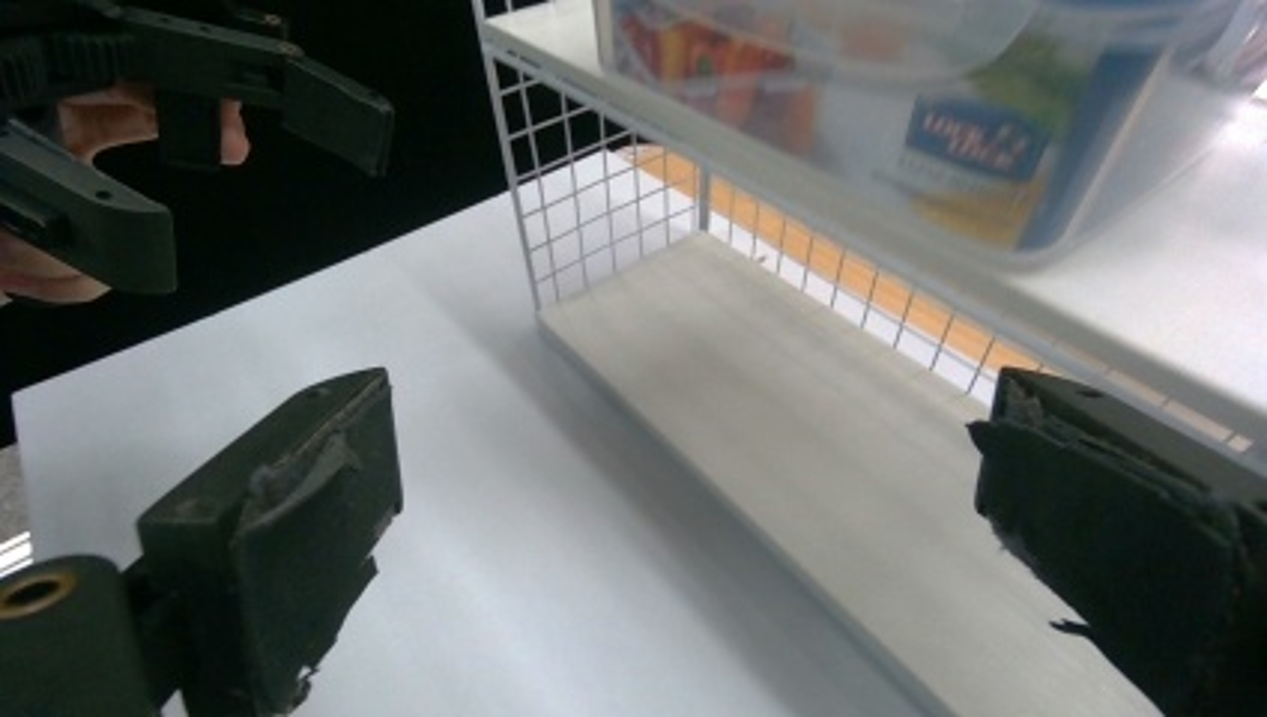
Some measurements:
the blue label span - 3 centimetres
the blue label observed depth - 15 centimetres
